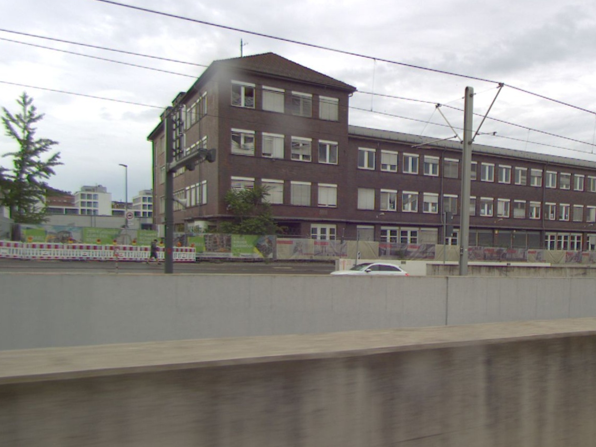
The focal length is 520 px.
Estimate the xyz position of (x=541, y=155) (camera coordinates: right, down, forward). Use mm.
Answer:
(29852, -8179, 60760)

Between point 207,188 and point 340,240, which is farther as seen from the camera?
point 207,188

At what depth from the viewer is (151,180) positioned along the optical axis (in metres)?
78.6

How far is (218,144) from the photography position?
44817mm

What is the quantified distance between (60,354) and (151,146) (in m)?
71.5

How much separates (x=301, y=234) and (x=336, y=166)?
706 cm

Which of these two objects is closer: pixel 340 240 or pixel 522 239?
pixel 340 240

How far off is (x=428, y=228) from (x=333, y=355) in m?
44.2

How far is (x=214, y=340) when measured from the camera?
1119cm

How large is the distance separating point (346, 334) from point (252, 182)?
34.1 metres

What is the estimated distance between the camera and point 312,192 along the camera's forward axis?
4800 centimetres

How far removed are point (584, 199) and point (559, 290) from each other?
189 ft

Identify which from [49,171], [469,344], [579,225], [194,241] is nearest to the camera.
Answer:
[469,344]

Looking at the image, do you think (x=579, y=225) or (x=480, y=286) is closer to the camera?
(x=480, y=286)

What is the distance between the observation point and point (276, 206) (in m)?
46.6

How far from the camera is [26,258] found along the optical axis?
115 ft

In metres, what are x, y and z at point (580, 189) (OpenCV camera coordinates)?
(36.95, -4.47, 63.88)

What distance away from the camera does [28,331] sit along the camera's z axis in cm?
997

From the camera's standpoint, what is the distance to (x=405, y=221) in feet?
174

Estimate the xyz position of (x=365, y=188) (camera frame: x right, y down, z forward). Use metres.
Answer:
(6.72, -3.31, 51.42)

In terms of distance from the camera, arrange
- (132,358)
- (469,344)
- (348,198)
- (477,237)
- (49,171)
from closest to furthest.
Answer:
(132,358) → (469,344) → (49,171) → (348,198) → (477,237)

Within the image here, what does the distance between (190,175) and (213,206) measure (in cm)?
913

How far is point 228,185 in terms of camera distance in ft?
148
